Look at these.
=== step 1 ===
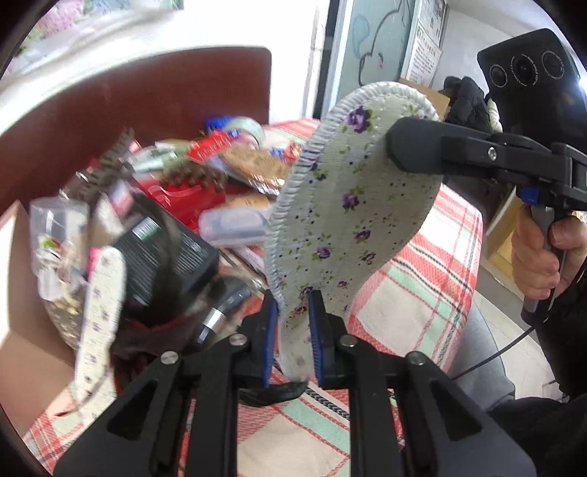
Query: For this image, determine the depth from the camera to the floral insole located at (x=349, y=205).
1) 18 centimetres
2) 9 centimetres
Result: 2
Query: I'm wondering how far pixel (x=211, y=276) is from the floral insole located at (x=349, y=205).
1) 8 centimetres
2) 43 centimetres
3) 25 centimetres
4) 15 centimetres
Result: 4
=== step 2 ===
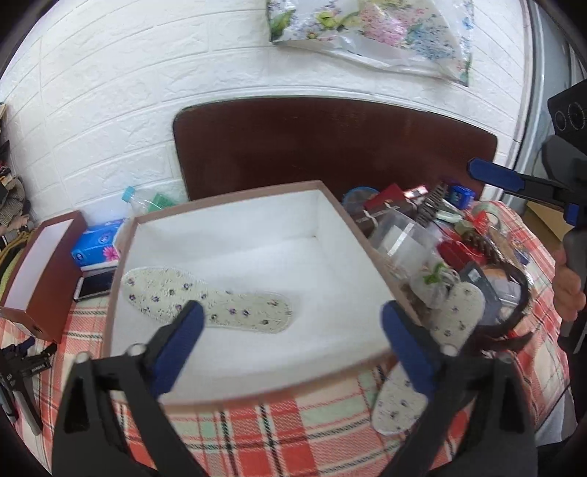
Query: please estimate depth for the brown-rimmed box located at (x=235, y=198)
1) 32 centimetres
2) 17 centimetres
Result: 1
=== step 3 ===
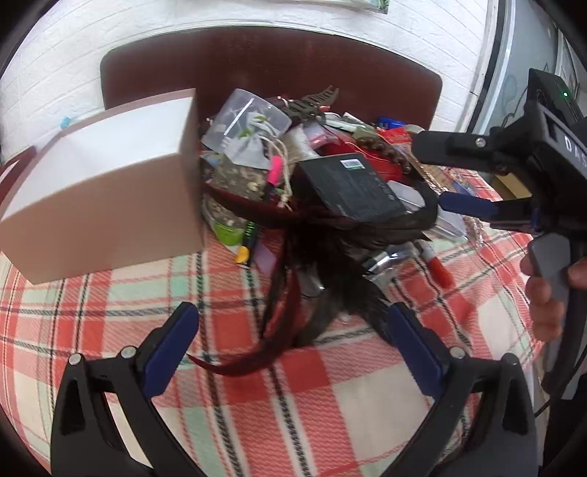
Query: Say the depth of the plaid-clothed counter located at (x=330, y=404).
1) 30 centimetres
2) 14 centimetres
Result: 2
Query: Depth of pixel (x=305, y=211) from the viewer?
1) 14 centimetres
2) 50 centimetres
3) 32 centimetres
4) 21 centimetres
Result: 4
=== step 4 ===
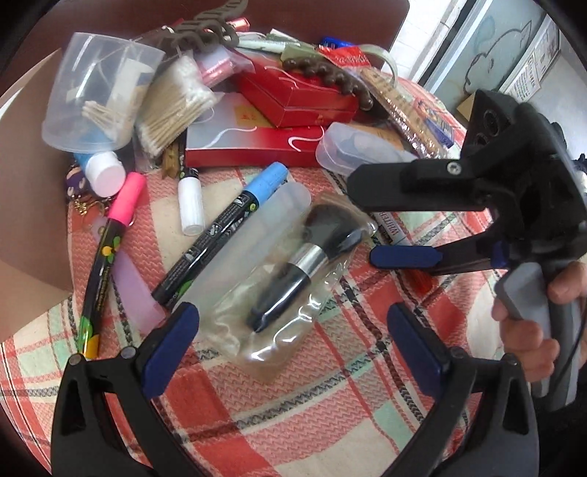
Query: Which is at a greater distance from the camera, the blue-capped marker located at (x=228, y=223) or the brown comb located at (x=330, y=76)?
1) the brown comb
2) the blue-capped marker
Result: 1
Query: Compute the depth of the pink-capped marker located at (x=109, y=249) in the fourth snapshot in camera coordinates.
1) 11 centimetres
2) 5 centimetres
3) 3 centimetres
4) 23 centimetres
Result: 1
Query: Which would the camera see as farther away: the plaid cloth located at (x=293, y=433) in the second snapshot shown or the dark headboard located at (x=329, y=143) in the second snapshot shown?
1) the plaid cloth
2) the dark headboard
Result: 2
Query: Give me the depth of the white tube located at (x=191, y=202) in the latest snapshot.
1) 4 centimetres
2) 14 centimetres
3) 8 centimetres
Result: 2
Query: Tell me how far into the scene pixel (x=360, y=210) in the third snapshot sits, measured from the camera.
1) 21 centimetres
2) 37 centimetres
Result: 1
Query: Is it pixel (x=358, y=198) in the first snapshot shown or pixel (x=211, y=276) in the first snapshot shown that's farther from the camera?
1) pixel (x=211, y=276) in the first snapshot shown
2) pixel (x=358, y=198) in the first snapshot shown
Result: 1
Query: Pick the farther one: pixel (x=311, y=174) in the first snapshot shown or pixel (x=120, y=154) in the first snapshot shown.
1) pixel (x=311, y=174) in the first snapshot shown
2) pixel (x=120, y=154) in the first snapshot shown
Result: 2
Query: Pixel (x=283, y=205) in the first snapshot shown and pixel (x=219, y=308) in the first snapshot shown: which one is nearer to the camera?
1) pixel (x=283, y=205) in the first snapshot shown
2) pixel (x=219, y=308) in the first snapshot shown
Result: 1
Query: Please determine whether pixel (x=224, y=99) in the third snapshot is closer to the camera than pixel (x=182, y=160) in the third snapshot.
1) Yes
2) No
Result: 2
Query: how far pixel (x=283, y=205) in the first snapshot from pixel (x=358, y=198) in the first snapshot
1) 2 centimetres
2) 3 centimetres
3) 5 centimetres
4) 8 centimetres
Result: 2
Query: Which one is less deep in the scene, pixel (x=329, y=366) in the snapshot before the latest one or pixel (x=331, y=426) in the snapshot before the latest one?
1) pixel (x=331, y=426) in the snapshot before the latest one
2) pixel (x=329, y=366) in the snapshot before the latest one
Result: 1
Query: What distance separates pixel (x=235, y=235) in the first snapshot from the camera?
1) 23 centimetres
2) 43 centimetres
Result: 1
